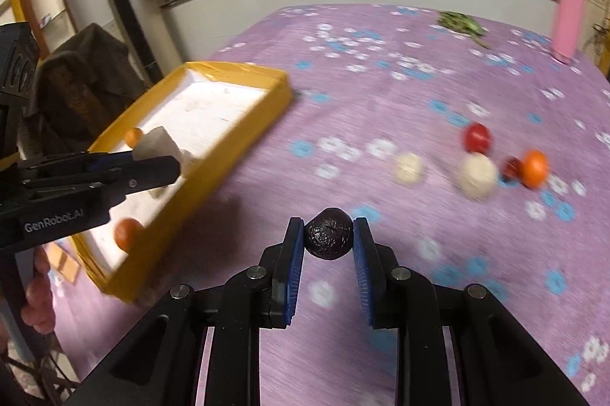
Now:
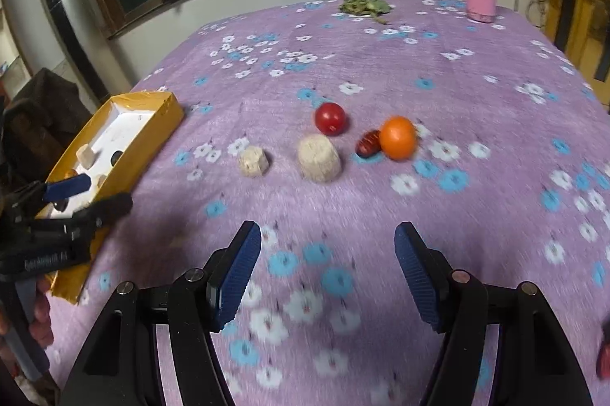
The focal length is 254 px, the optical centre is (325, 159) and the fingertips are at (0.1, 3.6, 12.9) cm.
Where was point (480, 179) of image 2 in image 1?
[580, 213]
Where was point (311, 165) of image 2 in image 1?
[481, 183]
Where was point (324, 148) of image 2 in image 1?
[489, 169]
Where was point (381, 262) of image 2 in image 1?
[526, 276]
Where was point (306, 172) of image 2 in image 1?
[468, 189]
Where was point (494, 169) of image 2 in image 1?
[588, 206]
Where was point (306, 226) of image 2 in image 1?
[468, 242]
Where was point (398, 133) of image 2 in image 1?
[539, 165]
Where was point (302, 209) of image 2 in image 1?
[464, 226]
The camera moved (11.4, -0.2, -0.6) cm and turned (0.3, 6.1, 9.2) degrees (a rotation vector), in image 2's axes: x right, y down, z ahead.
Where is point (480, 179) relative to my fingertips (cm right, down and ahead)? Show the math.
Same point in image 1: (580, 213)
Lens distortion: too large to triangulate
Estimated depth ≈ 17.8 cm
Right of the camera ≈ 12.7 cm
Down from the camera ≈ 1.6 cm
Offset = (right, down, depth) − fingertips = (12.7, 1.6, 17.8) − (0.1, 3.6, 12.9) = (12.6, -2.0, 4.9) cm
Between the fingers? no
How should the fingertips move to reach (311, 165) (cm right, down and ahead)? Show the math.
Same point in image 1: (481, 183)
Lens distortion: too large to triangulate
Estimated depth ≈ 18.8 cm
Right of the camera = (x − centre x) × depth / focal length = (311 − 325) × 18.8 / 254 = -1.0 cm
Down from the camera = (y − centre y) × depth / focal length = (165 − 159) × 18.8 / 254 = 0.4 cm
Offset = (right, down, depth) − fingertips = (-1.0, 0.4, 18.8) − (0.1, 3.6, 12.9) = (-1.1, -3.2, 5.9) cm
Between the fingers? no
